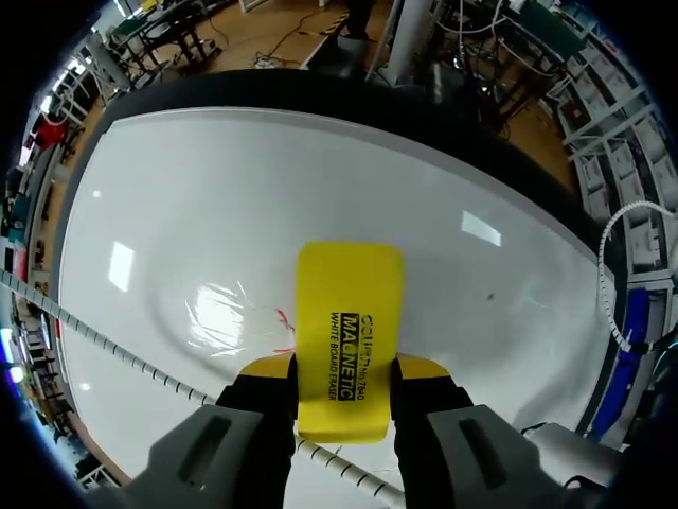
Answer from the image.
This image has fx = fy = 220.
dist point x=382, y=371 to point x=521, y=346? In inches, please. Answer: 5.6 in.
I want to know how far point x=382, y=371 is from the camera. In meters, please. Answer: 0.091 m.
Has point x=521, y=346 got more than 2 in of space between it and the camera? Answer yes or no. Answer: Yes.
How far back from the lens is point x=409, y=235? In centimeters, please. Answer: 13.9 cm.
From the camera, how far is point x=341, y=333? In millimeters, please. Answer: 92 mm.
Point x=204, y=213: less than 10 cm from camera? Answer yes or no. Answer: No.
